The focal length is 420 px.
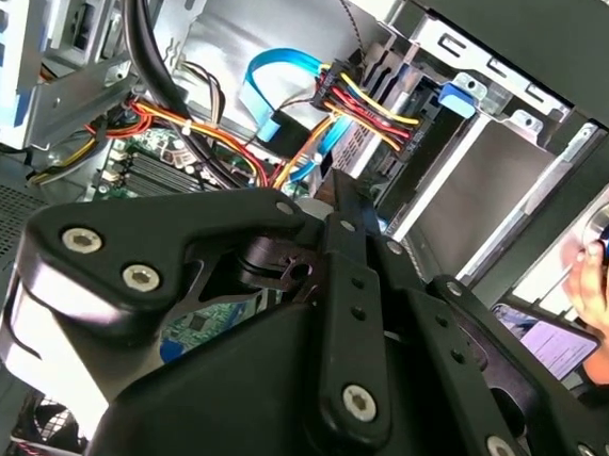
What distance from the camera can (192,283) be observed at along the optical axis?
9.7 centimetres

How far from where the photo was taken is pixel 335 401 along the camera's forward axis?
0.062 meters

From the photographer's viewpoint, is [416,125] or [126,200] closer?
[126,200]

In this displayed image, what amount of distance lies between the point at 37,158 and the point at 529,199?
37.2cm

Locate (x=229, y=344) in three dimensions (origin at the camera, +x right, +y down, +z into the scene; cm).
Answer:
(-1.3, 2.0, 7.2)

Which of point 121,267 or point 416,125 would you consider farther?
point 416,125

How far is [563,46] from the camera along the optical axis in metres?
0.169

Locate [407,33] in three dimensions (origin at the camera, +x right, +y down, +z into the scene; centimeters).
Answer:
(4.2, -7.9, 17.0)

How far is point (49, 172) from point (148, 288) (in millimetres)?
327

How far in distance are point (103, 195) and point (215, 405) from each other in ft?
1.149

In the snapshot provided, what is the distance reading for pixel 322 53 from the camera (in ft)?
1.081

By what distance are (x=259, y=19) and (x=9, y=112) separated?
19.8 centimetres

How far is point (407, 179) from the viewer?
8.54 inches

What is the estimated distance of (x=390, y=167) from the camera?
21.5 centimetres

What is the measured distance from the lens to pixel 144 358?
72 millimetres

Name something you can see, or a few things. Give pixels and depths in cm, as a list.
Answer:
- phone (554, 344): 48.0 cm

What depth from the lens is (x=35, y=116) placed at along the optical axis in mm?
196

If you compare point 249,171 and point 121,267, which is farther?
point 249,171
